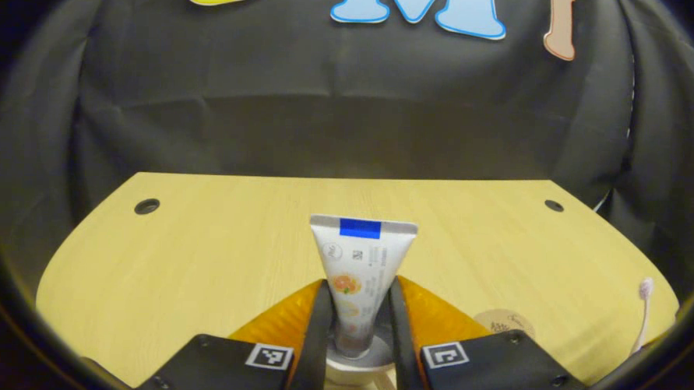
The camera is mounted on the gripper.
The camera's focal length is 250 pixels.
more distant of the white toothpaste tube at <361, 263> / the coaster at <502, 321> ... The coaster
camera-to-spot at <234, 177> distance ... 55.6 cm
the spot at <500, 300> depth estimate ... 26.7 cm
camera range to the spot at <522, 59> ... 40.7 cm
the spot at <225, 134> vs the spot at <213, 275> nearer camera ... The spot at <213, 275>
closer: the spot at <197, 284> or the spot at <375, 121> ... The spot at <197, 284>
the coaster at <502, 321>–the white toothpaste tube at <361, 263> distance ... 27.1 cm
